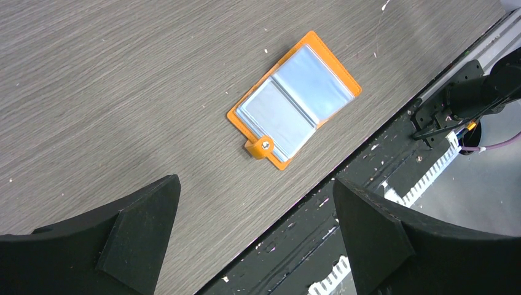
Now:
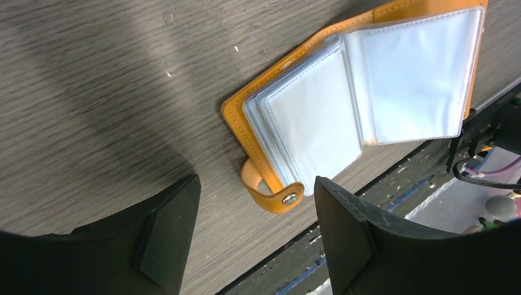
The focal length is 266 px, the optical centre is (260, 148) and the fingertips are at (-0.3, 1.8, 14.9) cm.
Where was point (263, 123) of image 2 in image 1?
[248, 119]
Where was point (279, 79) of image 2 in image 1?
[246, 99]
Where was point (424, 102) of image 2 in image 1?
[326, 91]
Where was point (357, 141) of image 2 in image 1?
[310, 125]
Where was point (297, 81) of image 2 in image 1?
[254, 97]
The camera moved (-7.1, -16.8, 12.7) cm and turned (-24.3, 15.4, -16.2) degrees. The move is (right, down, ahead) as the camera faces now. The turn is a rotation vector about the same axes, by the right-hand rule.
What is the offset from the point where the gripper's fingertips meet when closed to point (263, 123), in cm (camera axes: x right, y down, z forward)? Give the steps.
Match in image 1: (248, 119)
Lens distortion: small
With the camera's turn undone = (248, 119) rotated by (24.3, -15.4, 16.2) degrees = (195, -27)
Parallax in y = -27 - 123 = -150 px
Pixels from centre = -27 - 148 = -175 px
Depth = (focal length * move down - pixels from centre * move ahead) / parallax = (266 * (-16.8) - (-175) * 12.7) / (-150) = (-4468.8 - (-2222.5)) / (-150) = -2246.3 / (-150) = 15.0 cm
Right of the camera = (x - centre x) * depth / focal length = (263 - 260) * 15.0 / 266 = 0.2 cm
Down from the camera = (y - centre y) * depth / focal length = (123 - 148) * 15.0 / 266 = -1.4 cm
Offset = (right, down, depth) - fingertips = (0.2, -1.4, 15.0) - (-0.3, 1.8, 14.9) = (0.5, -3.2, 0.1) cm
Between the fingers? no
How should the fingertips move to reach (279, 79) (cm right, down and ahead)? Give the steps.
Match in image 1: (246, 99)
Lens distortion: small
With the camera's turn undone = (246, 99) rotated by (24.3, -15.4, 16.2) degrees = (198, -56)
Parallax in y = -56 - 79 = -135 px
Pixels from centre = -56 - 148 = -204 px
Depth = (focal length * move down - pixels from centre * move ahead) / parallax = (266 * (-16.8) - (-204) * 12.7) / (-135) = (-4468.8 - (-2590.8)) / (-135) = -1878 / (-135) = 13.9 cm
Right of the camera = (x - centre x) * depth / focal length = (279 - 260) * 13.9 / 266 = 1.0 cm
Down from the camera = (y - centre y) * depth / focal length = (79 - 148) * 13.9 / 266 = -3.6 cm
Offset = (right, down, depth) - fingertips = (1.0, -3.6, 13.9) - (-0.3, 1.8, 14.9) = (1.3, -5.4, -1.0) cm
Between the fingers? no
